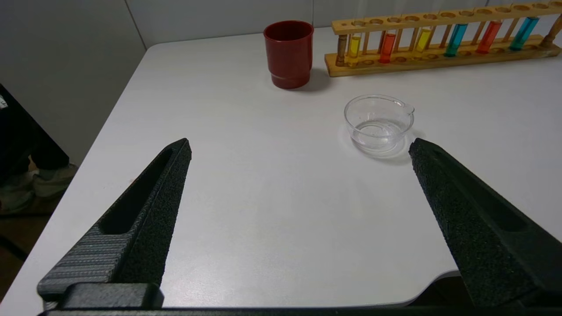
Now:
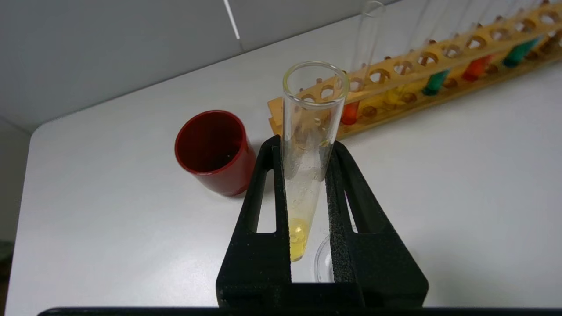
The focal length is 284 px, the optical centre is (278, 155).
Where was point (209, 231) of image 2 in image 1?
[264, 104]
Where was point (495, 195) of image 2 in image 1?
[490, 113]
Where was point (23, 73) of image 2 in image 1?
out of view
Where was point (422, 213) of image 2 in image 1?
[430, 115]
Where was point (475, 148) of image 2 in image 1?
[479, 89]
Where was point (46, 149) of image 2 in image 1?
[155, 55]
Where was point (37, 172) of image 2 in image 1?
[145, 65]
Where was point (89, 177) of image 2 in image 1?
[183, 71]
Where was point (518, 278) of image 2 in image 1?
[500, 154]
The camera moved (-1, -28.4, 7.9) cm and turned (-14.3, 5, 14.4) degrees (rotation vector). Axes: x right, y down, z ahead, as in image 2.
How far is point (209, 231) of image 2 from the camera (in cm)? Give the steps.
Match in image 1: (264, 104)
Lens distortion: small
Corrected for the turn = (264, 104) rotated by (14.3, -5, -14.4) degrees = (214, 35)
Parallax in y = 35 - 231 = -196 px
Pixels from centre = 35 - 155 = -120 px
Depth = (focal length · move down - pixels from centre · move ahead) / parallax = (284 · (-28.4) - (-120) · 7.9) / (-196) = (-8065.6 - (-948)) / (-196) = -7117.6 / (-196) = 36.3 cm
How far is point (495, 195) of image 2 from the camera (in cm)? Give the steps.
Match in image 1: (490, 113)
Lens distortion: small
Corrected for the turn = (490, 113) rotated by (14.3, -5, -14.4) degrees = (445, -10)
Parallax in y = -10 - 195 = -205 px
Pixels from centre = -10 - 155 = -165 px
Depth = (focal length · move down - pixels from centre · move ahead) / parallax = (284 · (-28.4) - (-165) · 7.9) / (-205) = (-8065.6 - (-1303.5)) / (-205) = -6762.1 / (-205) = 33.0 cm
